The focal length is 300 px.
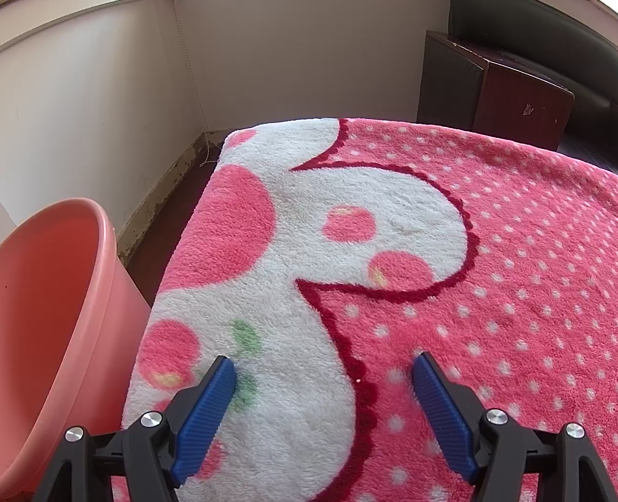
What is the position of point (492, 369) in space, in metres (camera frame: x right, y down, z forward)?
(0.082, 0.051, 0.106)

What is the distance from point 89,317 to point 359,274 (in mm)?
130

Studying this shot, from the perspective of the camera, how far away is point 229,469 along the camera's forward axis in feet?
0.284

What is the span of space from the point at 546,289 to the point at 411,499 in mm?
134

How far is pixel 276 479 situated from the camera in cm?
8.4

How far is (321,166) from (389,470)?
0.184 meters

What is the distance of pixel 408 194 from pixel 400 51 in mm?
1068

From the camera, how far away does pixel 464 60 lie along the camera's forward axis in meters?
0.439

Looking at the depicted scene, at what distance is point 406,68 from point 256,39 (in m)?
0.590

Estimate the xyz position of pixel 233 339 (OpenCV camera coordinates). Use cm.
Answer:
(-3.4, 3.8, 12.4)

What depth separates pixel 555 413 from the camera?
0.084 meters

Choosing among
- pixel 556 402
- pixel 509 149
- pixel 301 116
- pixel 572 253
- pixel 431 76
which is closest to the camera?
pixel 556 402

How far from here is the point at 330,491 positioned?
80 millimetres

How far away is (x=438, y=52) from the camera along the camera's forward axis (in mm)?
655

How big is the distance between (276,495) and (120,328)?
0.365ft

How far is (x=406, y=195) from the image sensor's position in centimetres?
18.5

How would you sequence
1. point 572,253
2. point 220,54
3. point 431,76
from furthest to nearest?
1. point 220,54
2. point 431,76
3. point 572,253

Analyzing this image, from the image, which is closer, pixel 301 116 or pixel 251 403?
pixel 251 403

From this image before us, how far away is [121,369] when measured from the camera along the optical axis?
4.84 inches

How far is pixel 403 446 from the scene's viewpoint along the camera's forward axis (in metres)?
0.090

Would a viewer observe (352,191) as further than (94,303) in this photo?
Yes

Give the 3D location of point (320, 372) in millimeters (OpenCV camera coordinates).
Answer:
(4, 49, 113)

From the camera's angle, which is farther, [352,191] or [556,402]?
[352,191]
